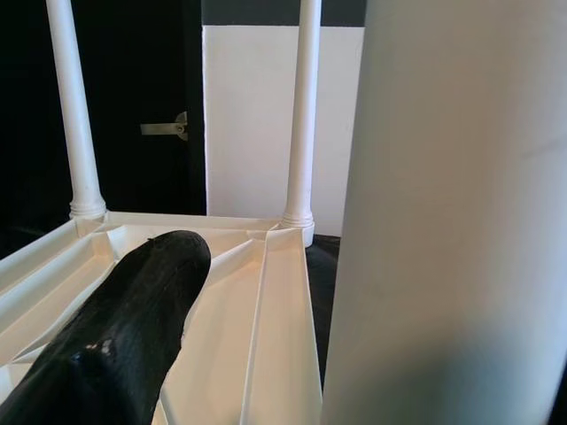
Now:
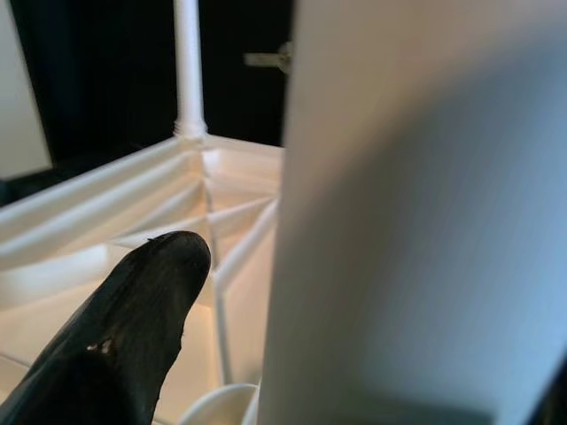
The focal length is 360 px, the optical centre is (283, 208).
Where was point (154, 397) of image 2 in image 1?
on the gripper
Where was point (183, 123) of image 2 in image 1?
[81, 203]
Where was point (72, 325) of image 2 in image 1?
on the gripper
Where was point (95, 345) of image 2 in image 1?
on the gripper
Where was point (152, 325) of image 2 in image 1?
on the gripper
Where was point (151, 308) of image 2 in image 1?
on the gripper
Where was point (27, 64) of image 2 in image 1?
out of view
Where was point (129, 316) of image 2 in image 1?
on the gripper
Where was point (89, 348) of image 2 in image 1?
on the gripper
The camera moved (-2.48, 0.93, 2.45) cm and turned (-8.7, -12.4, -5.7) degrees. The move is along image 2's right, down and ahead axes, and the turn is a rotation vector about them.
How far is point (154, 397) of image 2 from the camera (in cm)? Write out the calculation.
In image 1: it moves with the camera, so can't triangulate
Depth by eye ≈ 6.8 cm
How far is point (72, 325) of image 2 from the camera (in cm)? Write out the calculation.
In image 1: it moves with the camera, so can't triangulate
Depth by eye ≈ 6.1 cm
